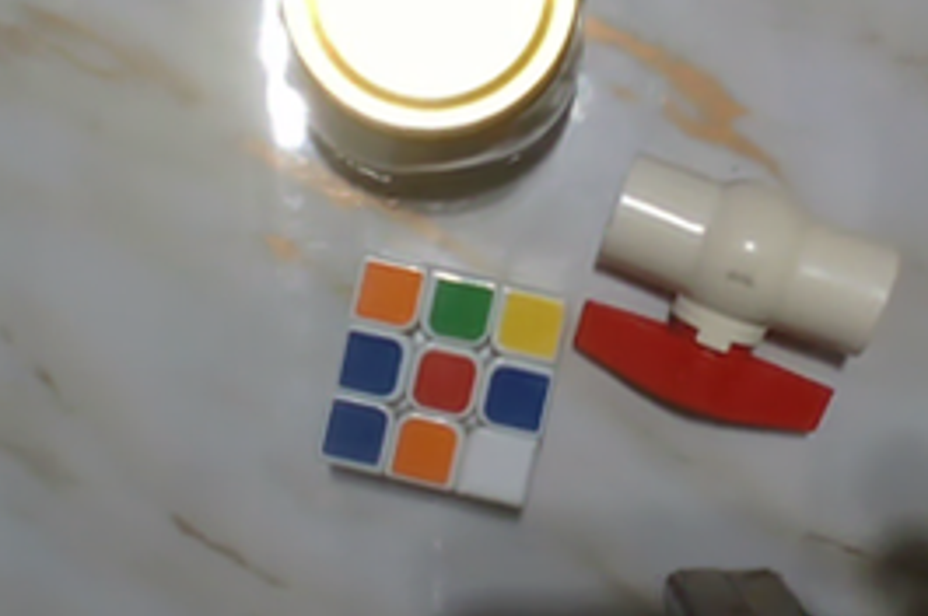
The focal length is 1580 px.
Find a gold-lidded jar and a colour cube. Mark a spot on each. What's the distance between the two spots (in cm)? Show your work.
Gold-lidded jar: pixel (428, 8), depth ≈ 37.1 cm
Colour cube: pixel (439, 414), depth ≈ 40.1 cm
Offset in the image plane ≈ 9.9 cm
Depth offset = 40.1 - 37.1 = 3.0 cm
Straight-line distance = sqrt(offset in the image plane^2 + depth offset^2) = sqrt(9.9^2 + 3.0^2) = 10.3 cm
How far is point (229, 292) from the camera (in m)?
0.454
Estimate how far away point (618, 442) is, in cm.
45.5
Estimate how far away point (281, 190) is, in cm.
45.5
